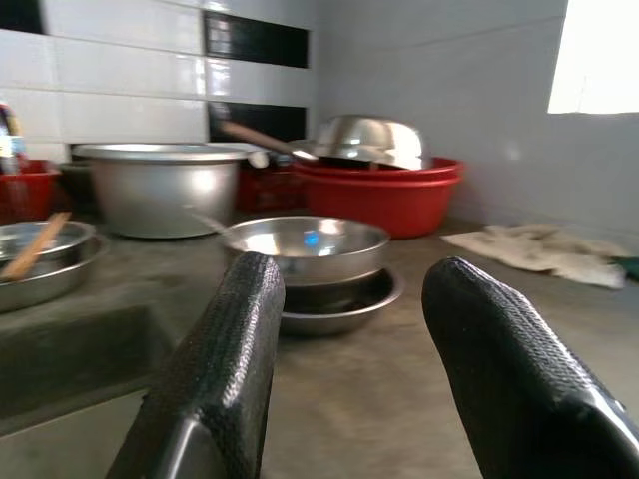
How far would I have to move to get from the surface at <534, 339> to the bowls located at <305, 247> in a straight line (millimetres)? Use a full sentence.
distance from the surface at <534, 339> to the bowls located at <305, 247> is roughly 348 mm
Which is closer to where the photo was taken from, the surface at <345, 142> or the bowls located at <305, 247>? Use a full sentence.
Of the surface at <345, 142> and the bowls located at <305, 247>, the one in front from the camera's view is the bowls located at <305, 247>.
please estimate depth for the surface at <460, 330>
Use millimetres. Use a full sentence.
In this image, the depth of the surface at <460, 330> is roughly 82 mm.
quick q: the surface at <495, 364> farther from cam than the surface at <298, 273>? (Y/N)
N
